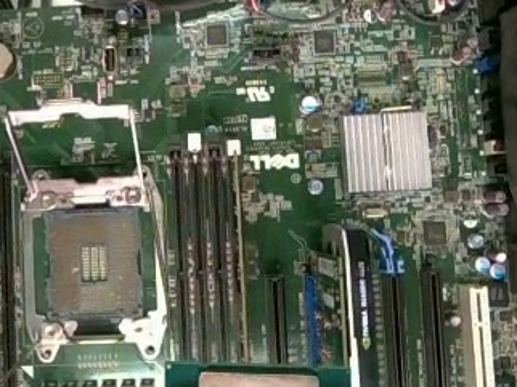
Q: Tell me the distance from the camera to the silver heatsink @ (x=387, y=158). Measure in m.
A: 0.333 metres
Q: Width of the silver heatsink @ (x=387, y=158) please. Measure in m.
A: 0.045 metres
